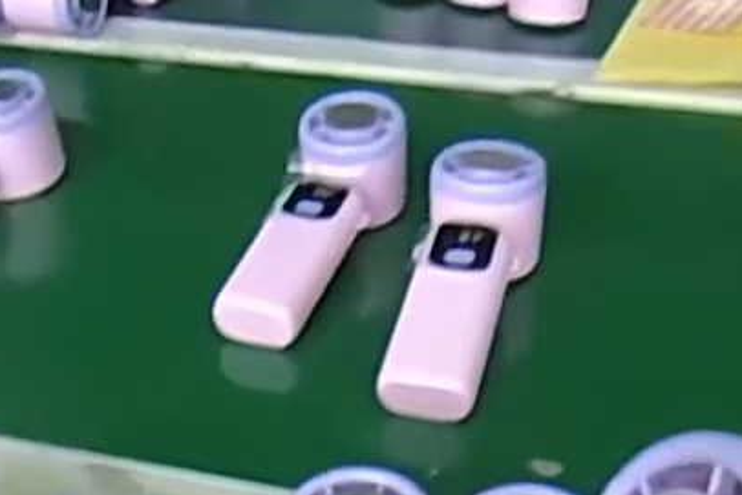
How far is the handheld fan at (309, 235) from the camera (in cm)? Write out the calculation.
Opposite edges: (383, 93), (264, 348)
Physical size ~ 14.5 cm
Size in the image = sqrt((383 - 264)**2 + (348 - 93)**2) = 281 px
Focal length ~ 1270 px
Depth = focal length * physical size / size in the image = 1270 * 14.5 / 281 = 65.5 cm
